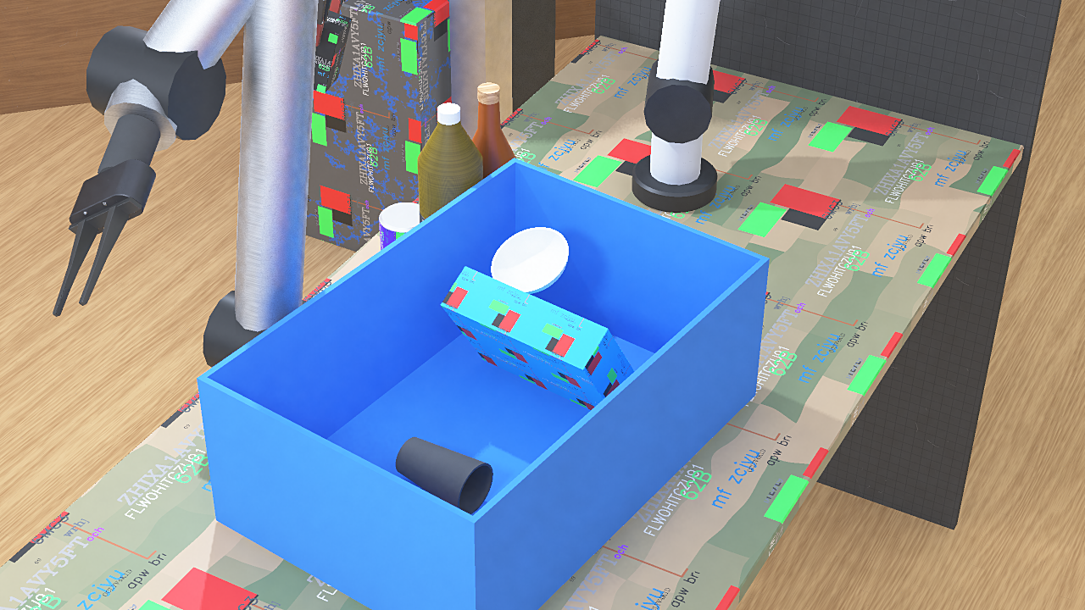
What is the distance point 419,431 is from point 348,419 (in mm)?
94

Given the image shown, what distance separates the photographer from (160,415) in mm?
3627

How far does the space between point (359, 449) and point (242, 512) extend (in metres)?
0.204

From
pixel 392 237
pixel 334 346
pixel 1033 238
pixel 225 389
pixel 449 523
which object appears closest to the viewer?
pixel 449 523

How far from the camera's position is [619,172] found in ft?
9.188

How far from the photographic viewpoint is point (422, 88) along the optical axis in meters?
3.757

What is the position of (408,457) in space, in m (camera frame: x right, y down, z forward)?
(-0.164, 0.185, 2.158)

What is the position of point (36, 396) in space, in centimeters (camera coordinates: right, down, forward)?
(-105.0, 18.9, 367.5)

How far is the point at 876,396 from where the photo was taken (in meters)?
3.295

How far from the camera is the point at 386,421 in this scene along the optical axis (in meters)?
2.294

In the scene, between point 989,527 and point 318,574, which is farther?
point 989,527

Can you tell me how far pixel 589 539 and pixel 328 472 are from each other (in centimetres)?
33.2

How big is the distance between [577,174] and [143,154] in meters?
0.958

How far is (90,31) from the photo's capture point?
14.909 ft

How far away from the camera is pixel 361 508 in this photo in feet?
6.368

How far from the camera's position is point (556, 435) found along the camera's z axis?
7.465 feet

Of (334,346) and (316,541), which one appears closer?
(316,541)
